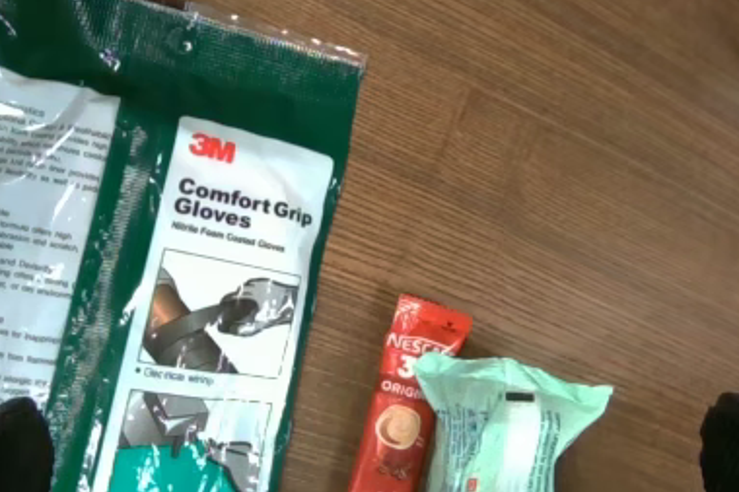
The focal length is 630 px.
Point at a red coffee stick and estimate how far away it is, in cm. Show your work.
Pixel: (428, 325)
Edges: (366, 424), (429, 445)
Size in the image = √((429 − 366)² + (445 − 424)²) = 66 px
Actual size ≈ 2.6 cm
Depth = focal length × actual size / size in the image = 630 × 2.6 / 66 = 24.8 cm
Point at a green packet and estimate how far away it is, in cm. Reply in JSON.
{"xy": [131, 172], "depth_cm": 21.2}
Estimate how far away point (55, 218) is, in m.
0.20
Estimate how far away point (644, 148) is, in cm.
30.5
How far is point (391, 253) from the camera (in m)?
0.26
